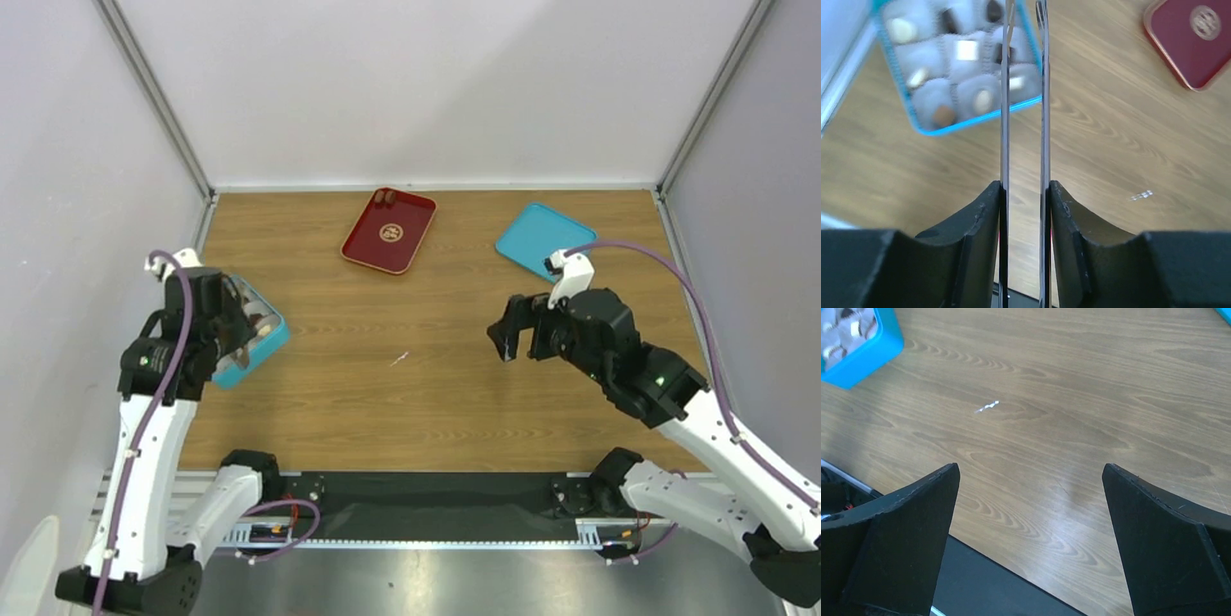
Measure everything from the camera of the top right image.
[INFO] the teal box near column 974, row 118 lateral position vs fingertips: Left by 6.6 centimetres.
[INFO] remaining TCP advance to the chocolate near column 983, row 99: 20.5 centimetres.
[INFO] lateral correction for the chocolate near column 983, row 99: Left.
